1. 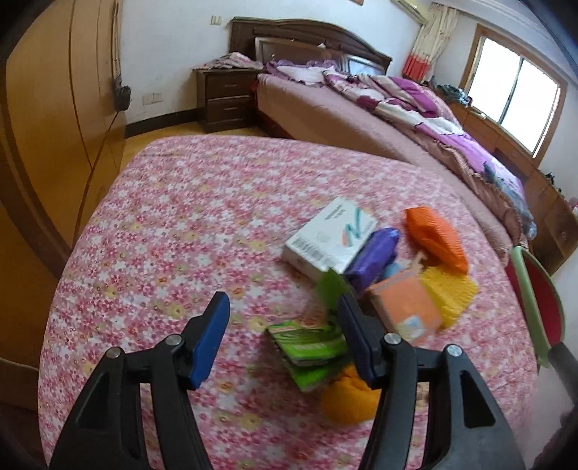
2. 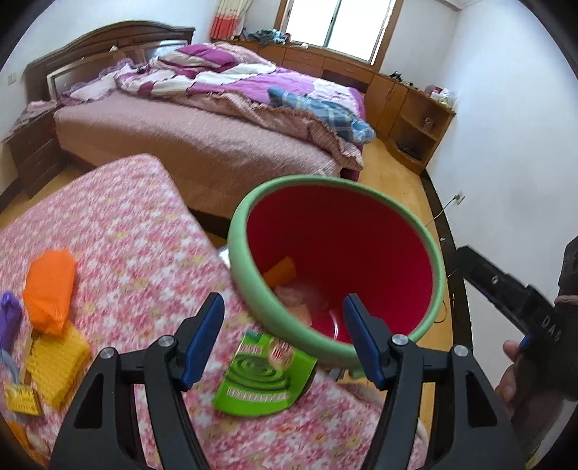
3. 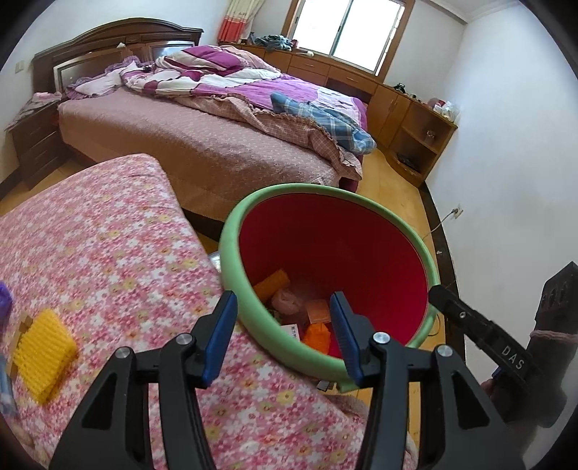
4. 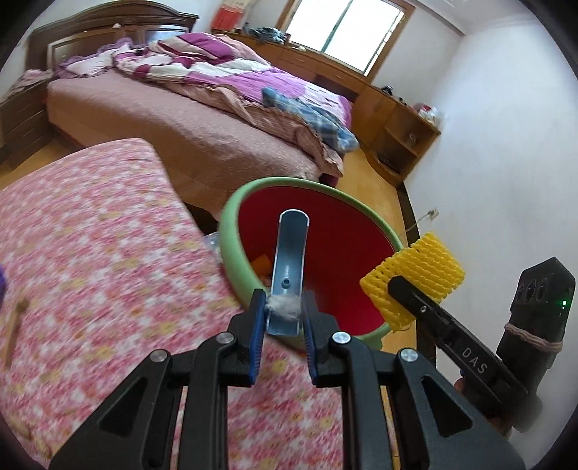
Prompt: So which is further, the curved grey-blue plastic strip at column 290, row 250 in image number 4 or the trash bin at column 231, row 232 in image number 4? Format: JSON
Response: {"value": "trash bin"}

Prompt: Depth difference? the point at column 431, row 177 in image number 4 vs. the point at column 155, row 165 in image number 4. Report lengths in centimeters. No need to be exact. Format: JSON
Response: {"value_cm": 128}

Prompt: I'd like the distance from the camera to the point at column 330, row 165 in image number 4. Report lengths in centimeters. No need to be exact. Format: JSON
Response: {"value_cm": 64}

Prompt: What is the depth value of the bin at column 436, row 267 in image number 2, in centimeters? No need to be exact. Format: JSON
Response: {"value_cm": 22}

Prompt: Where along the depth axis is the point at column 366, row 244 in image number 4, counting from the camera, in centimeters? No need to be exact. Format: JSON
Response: {"value_cm": 34}

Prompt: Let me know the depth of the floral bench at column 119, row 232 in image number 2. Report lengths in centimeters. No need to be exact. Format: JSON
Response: {"value_cm": 19}

